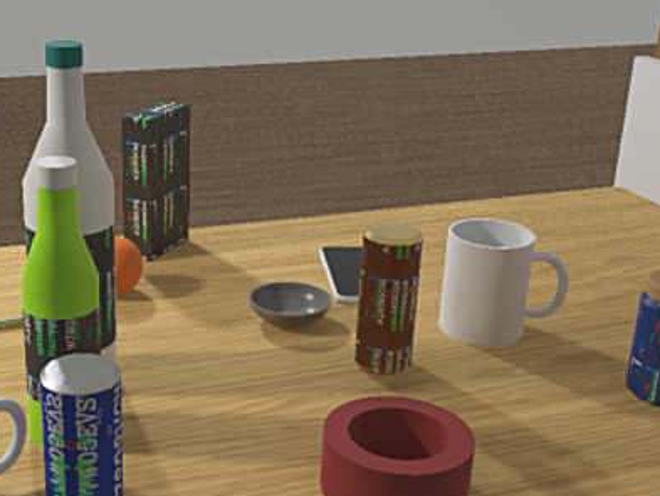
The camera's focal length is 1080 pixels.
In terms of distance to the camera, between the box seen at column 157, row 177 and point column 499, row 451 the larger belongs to the box seen at column 157, row 177.
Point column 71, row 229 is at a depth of 80.3 centimeters.
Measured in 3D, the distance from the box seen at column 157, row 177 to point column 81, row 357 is 51.4 centimeters.
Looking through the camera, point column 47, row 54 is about 84.8 centimeters away.
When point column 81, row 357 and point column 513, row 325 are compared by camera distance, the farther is point column 513, row 325.
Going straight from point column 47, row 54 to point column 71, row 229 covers 15.1 centimeters.
